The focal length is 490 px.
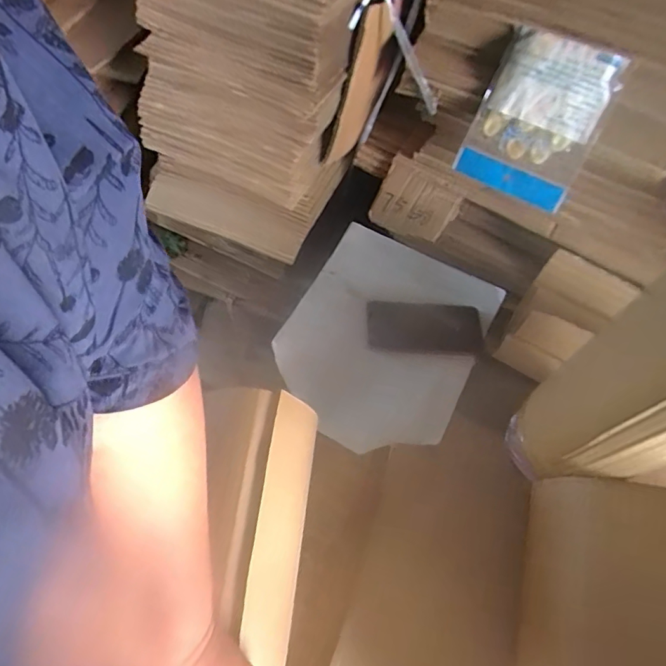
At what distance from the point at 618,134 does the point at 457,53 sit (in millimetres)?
209

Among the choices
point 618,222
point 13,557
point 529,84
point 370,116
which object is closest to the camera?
point 13,557

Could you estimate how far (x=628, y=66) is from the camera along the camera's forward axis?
1.570 ft

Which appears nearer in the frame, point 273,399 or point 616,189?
point 273,399

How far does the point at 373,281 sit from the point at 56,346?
1.874 ft

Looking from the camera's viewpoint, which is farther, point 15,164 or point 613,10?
point 613,10

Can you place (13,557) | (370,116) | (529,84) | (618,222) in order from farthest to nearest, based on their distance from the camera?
1. (370,116)
2. (618,222)
3. (529,84)
4. (13,557)

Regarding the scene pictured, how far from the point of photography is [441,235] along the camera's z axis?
2.336 feet

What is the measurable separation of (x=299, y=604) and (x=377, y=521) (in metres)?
0.12

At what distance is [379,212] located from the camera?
0.73m

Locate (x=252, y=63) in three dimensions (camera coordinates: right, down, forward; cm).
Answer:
(-10.0, -33.5, 60.5)

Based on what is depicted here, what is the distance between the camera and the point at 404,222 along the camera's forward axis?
72.6cm

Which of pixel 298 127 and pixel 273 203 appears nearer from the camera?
pixel 298 127

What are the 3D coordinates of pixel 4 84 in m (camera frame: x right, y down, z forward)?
(-0.100, -0.076, 0.149)

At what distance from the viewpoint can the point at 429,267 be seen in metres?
0.72

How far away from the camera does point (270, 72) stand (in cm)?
59.8

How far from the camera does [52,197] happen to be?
0.17 meters

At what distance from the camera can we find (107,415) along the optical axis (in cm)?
28.1

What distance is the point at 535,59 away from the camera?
51.7 centimetres

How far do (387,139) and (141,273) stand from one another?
58.7cm

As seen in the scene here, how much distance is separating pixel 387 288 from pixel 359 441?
0.23m

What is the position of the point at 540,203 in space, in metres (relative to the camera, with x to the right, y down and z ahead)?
(0.247, -0.154, 0.580)

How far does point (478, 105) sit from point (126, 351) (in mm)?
522
